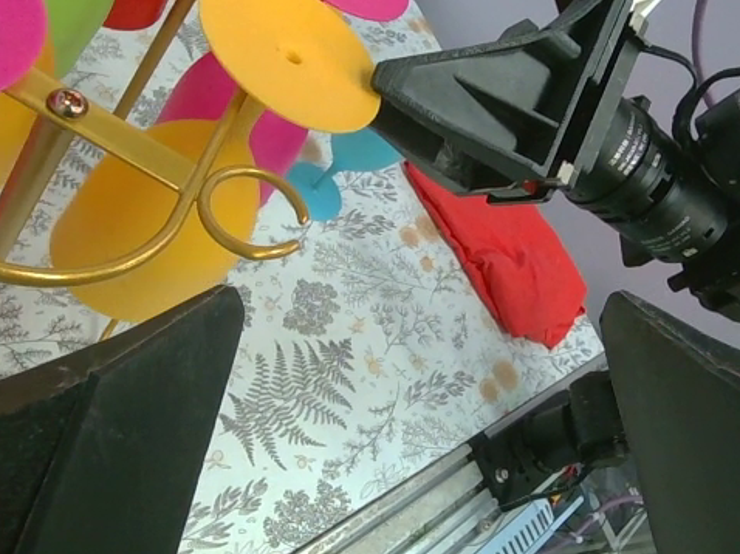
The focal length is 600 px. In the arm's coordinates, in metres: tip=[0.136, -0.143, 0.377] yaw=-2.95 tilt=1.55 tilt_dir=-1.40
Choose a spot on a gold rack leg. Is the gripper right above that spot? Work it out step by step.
Gold rack leg: at (48, 141)
Where the gripper would land: (50, 540)
Gap right in the image ≈ -0.088 m
Gap up in the image ≈ 0.047 m
Image right, in the arm's axes = (cos(yaw), sin(yaw)) = (cos(-2.95), sin(-2.95)) = (-0.982, -0.190)
Image up, in the arm's axes = (-sin(yaw), cos(yaw)) = (0.190, -0.982)
Move = gap right × image right + gap up × image up = -0.088 × (-0.982, -0.190) + 0.047 × (0.190, -0.982) = (0.095, -0.029) m
Goal = tip + move = (0.136, -0.143) + (0.095, -0.029) = (0.231, -0.172) m
Length of the move = √(0.095² + (-0.029)²) = 0.099 m
Lined up (within 0.02 m)? 0.099 ≥ 0.02, so no
